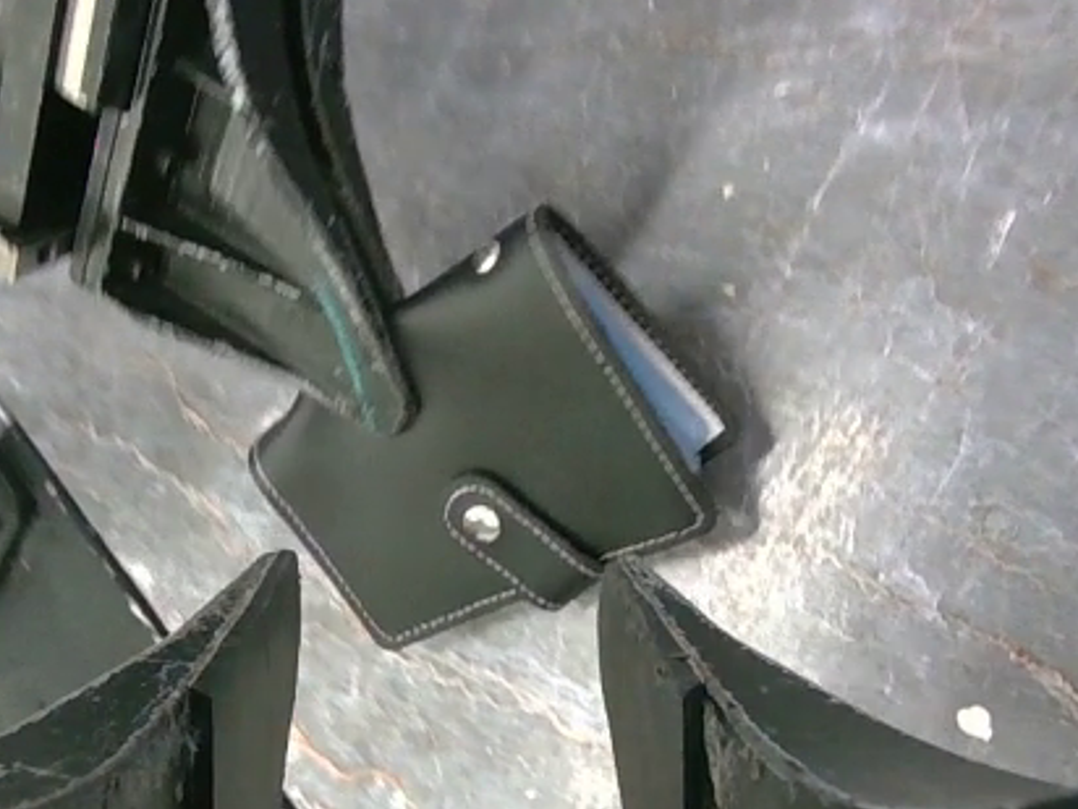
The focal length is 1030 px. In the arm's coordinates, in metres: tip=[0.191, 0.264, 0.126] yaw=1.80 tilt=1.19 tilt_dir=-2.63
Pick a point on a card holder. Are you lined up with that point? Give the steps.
Card holder: at (561, 433)
Going straight down, the gripper lands at: (734, 615)
Gap right in the image ≈ -0.023 m
Gap up in the image ≈ 0.040 m
Image right, in the arm's axes = (cos(yaw), sin(yaw)) = (cos(1.80), sin(1.80)) = (-0.227, 0.974)
Image up, in the arm's axes = (-sin(yaw), cos(yaw)) = (-0.974, -0.227)
Move = gap right · image right + gap up · image up = -0.023 · (-0.227, 0.974) + 0.040 · (-0.974, -0.227) = (-0.034, -0.031) m
New position = tip + move = (0.191, 0.264) + (-0.034, -0.031) = (0.157, 0.233) m
Distance to move = √((-0.034)² + (-0.031)²) = 0.046 m
Lined up (within 0.02 m)? 0.046 ≥ 0.02, so no
